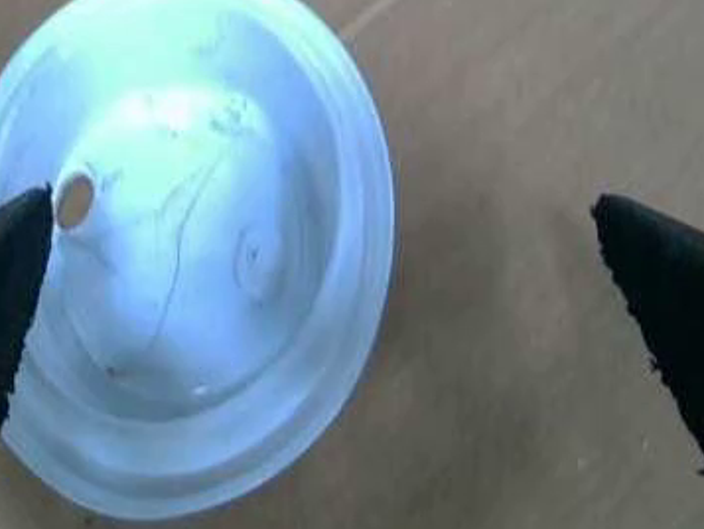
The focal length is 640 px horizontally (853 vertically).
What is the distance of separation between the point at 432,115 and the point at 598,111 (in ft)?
0.136

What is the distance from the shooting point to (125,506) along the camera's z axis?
0.437 ft

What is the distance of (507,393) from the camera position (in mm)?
151

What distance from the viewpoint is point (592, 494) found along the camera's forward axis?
0.480ft

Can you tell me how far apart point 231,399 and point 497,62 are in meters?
0.097

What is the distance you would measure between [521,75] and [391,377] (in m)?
0.071

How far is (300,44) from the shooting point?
0.153m

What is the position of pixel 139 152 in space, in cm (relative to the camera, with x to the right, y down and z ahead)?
(-5.3, -2.1, 15.3)

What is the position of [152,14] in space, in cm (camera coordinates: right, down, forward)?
(-4.9, -4.6, 15.1)

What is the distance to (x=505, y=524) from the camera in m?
0.144

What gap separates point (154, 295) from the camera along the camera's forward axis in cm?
14.4

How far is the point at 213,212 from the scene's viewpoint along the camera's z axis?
0.491 feet

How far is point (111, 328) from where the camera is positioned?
0.467 feet

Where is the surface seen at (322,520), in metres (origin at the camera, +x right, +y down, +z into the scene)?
(-0.007, 0.041, 0.142)

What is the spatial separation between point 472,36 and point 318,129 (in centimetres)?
5.2

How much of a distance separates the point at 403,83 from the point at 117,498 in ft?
0.343

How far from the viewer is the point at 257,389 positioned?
0.140 metres
